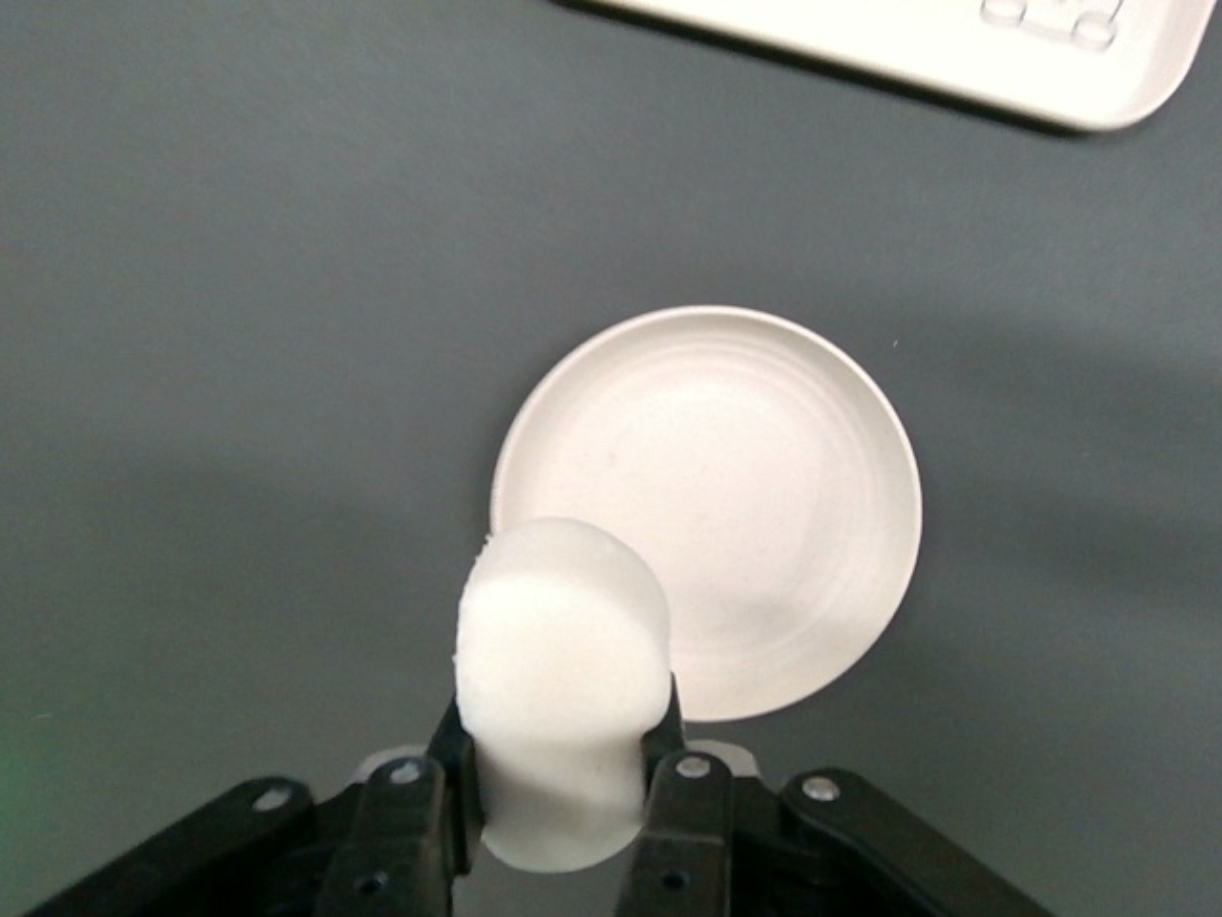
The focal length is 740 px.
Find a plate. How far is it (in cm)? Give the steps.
Position in the image: (711, 434)
Endpoints: (575, 351), (873, 639)
Size in pixels = sqrt((873 - 575)^2 + (639 - 351)^2) = 414 px
Real size ≈ 19.7 cm
Depth = focal length * real size / size in pixels = 740 * 19.7 / 414 = 35.2 cm
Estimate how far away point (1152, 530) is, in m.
0.359
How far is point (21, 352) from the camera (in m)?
0.370
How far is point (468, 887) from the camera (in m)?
0.416
